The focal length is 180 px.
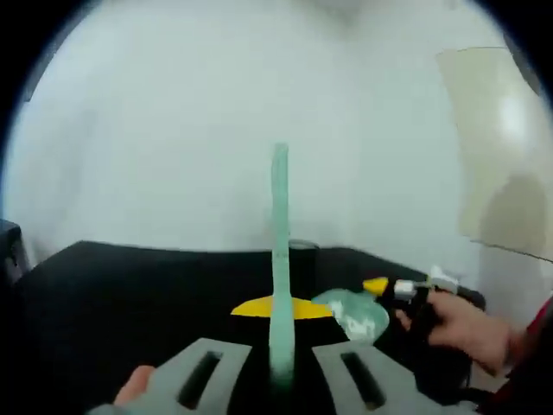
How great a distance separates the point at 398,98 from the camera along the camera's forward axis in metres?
0.559

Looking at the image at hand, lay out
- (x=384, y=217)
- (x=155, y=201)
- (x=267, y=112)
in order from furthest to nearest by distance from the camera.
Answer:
(x=384, y=217) → (x=267, y=112) → (x=155, y=201)

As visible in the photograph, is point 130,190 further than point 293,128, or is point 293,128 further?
point 293,128

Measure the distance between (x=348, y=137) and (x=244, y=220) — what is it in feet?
2.034

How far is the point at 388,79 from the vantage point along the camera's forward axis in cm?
58.3

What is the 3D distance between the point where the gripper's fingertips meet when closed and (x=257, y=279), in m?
0.327

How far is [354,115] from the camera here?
0.794m

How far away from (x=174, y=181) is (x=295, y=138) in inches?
18.59

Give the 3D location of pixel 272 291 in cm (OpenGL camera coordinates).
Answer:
(-2.2, -17.3, -37.3)

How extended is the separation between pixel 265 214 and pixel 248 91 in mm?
478

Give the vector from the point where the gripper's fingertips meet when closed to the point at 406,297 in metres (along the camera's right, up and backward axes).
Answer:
(0.209, -0.092, -0.104)

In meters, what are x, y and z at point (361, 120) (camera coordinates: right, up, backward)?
(0.401, 0.469, -0.781)

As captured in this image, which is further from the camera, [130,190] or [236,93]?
[236,93]

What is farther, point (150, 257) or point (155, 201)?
point (155, 201)

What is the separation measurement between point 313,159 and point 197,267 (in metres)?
0.583

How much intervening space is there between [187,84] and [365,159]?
2.697ft

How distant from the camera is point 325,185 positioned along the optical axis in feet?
2.510

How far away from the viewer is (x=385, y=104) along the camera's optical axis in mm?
632

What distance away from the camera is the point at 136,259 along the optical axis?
1.244 feet

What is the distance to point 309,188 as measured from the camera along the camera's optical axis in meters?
0.734

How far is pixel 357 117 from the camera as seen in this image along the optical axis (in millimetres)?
802

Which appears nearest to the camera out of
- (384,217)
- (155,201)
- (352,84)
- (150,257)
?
(150,257)

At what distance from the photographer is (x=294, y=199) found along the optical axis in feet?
2.327

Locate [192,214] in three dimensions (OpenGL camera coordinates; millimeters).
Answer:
(-301, -7, -555)

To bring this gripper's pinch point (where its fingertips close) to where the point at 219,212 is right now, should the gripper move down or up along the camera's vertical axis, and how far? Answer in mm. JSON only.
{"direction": "up", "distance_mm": 52}

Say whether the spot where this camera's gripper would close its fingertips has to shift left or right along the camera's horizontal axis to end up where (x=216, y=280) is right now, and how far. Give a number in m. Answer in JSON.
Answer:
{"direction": "left", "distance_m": 0.152}

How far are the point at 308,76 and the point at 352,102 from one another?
0.283 metres
